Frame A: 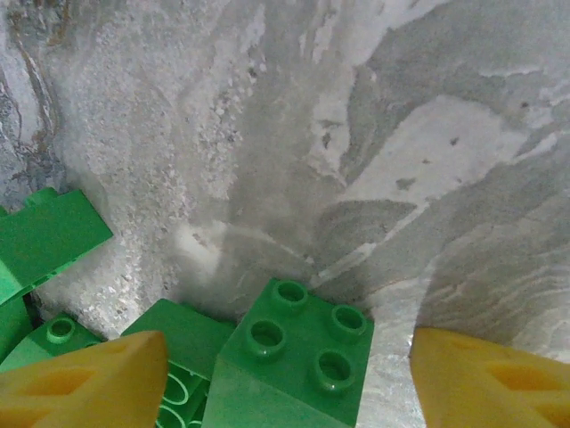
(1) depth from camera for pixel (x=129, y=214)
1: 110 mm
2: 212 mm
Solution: 1
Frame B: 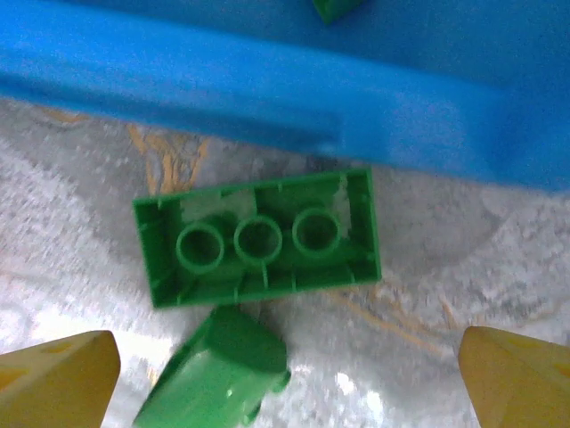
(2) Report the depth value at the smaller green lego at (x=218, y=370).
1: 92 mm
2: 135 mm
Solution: 1
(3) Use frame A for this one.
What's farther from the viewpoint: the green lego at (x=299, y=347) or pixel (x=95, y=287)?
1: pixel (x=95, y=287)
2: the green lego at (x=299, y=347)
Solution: 1
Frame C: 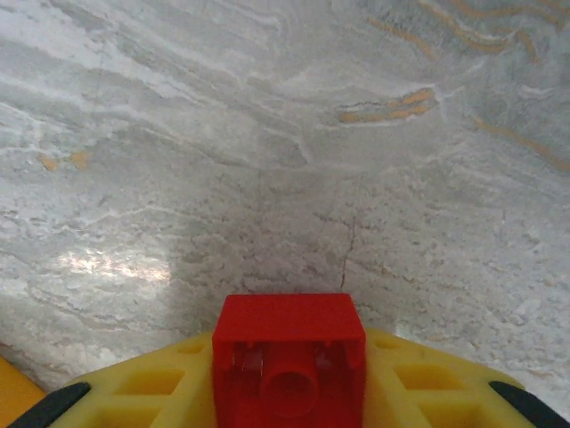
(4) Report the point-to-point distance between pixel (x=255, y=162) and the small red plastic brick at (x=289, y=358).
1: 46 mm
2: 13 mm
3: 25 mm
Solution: 1
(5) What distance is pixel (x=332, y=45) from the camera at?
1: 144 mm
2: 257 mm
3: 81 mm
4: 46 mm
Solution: 3
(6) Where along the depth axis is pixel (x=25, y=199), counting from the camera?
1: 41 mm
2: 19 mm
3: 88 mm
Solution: 3
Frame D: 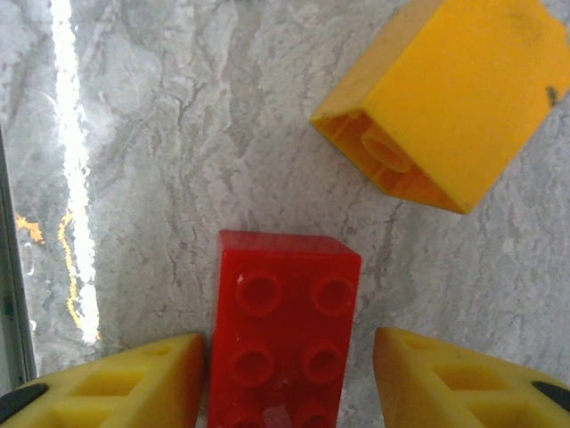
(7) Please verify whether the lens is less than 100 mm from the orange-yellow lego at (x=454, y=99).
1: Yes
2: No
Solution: 1
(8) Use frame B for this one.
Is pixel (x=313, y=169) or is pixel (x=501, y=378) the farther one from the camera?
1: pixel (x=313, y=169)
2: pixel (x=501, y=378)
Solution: 1
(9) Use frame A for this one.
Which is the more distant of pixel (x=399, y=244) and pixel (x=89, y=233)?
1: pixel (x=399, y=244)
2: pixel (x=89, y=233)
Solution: 2
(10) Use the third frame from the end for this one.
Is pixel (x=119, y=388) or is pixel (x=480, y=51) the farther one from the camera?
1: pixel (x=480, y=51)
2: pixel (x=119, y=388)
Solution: 2
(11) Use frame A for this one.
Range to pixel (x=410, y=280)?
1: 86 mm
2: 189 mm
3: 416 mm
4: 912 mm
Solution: 1
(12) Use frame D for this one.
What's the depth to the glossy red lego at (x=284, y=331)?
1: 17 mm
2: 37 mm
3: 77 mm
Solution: 3
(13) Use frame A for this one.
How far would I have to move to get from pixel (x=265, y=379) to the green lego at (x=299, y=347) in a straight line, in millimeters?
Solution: 12 mm
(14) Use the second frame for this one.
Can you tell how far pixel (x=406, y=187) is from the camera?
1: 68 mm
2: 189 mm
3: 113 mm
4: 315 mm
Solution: 3
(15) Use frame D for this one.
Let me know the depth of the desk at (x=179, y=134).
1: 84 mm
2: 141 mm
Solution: 1
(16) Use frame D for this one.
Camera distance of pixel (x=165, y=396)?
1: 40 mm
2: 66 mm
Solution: 2
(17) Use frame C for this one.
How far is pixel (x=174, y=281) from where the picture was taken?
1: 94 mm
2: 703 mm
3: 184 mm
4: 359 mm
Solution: 1
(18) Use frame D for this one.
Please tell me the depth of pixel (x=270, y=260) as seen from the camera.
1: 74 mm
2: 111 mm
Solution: 1
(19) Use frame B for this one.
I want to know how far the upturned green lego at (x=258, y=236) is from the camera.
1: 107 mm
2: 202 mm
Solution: 1
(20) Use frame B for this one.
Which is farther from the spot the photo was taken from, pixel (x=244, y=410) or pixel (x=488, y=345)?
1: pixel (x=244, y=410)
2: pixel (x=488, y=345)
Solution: 1
